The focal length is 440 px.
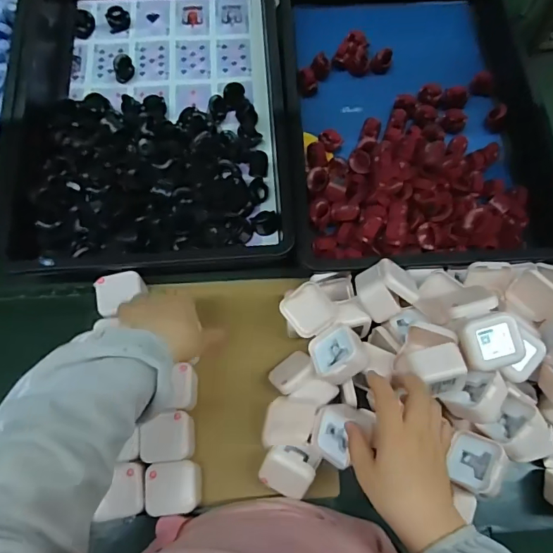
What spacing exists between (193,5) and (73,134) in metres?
0.32

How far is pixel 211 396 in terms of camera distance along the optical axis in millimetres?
563

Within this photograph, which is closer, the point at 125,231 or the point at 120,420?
the point at 120,420

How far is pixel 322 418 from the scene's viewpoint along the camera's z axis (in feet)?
1.58

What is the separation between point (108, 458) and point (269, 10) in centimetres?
67.3

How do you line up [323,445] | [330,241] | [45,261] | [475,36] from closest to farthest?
[323,445], [45,261], [330,241], [475,36]

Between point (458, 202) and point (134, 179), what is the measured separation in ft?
1.48

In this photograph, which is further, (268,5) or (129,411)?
(268,5)

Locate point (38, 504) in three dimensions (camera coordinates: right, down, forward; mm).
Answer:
(-154, 149, 288)

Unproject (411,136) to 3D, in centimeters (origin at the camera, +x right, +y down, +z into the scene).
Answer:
(20.1, -20.5, 66.2)

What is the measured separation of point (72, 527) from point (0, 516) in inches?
2.10

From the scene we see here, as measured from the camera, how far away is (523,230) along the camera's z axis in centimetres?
62.0

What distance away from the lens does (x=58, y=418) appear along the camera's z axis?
0.32m

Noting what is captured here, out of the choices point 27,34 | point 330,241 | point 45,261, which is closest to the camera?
point 45,261

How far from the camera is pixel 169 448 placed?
19.26 inches

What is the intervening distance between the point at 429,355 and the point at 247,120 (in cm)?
45.4

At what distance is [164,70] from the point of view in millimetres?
757

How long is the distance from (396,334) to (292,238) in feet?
0.58

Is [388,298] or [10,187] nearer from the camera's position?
[388,298]

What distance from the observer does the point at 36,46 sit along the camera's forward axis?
2.302 ft

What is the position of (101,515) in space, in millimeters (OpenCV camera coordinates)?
(-183, 252, 460)

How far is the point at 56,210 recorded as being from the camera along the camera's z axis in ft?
2.06

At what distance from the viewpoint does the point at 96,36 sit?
78.3 cm
